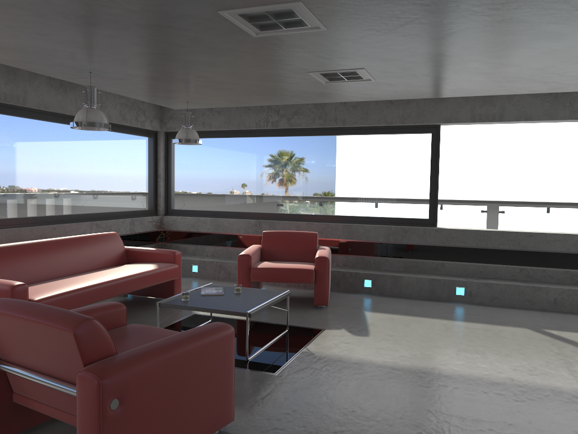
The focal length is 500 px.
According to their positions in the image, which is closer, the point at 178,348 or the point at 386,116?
the point at 178,348

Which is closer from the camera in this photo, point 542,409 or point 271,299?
point 542,409

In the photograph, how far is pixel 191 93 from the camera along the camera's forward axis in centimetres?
610

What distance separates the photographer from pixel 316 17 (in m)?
3.29

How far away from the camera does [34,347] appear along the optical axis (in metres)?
2.60

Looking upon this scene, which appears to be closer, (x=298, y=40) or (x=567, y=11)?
(x=567, y=11)

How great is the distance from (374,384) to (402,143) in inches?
176

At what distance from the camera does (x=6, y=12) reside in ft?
10.8

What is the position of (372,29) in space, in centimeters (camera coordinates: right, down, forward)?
(58, -131, 350)

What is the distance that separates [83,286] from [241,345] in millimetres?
1663

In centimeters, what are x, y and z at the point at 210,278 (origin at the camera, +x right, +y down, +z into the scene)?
(-127, 101, 815)

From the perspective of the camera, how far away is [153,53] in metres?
4.27

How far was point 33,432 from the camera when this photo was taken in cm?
308

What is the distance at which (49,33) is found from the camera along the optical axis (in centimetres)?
374

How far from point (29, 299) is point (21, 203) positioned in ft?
7.90

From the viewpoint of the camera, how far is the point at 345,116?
25.0 ft

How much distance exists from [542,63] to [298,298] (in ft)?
13.4

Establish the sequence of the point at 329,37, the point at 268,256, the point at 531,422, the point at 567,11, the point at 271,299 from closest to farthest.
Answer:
the point at 567,11, the point at 531,422, the point at 329,37, the point at 271,299, the point at 268,256

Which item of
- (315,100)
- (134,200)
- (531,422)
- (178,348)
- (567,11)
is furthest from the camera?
(134,200)

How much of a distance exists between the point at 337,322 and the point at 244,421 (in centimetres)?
257

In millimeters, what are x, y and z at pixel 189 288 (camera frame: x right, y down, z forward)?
(-1466, 1057, 7408)

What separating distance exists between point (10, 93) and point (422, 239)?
5.72 m

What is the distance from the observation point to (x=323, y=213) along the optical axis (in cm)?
802
